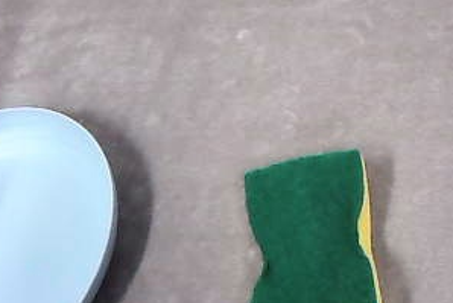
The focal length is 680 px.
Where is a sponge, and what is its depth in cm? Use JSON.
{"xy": [313, 253], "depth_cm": 34.5}
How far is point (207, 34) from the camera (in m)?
0.476
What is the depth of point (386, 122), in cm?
40.3
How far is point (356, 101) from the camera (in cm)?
41.6
